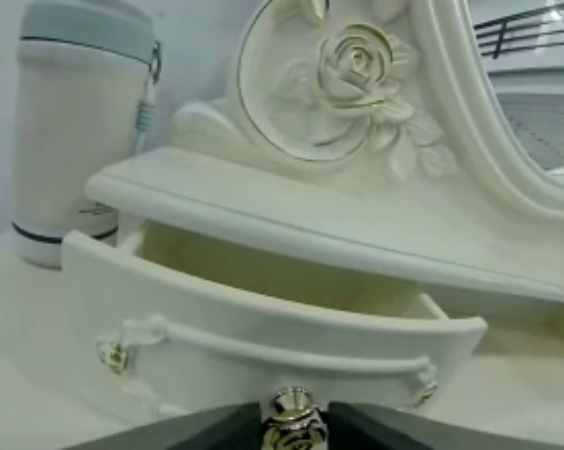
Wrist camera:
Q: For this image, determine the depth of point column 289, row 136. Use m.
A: Approximately 0.238 m.
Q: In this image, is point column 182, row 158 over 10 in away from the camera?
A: Nope.
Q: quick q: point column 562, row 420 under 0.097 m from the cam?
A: Nope.
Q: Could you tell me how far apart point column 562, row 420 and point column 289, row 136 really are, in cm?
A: Approximately 32.9 cm.
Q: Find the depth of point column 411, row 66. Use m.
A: Approximately 0.232 m.
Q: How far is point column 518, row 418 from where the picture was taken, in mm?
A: Approximately 167 mm.
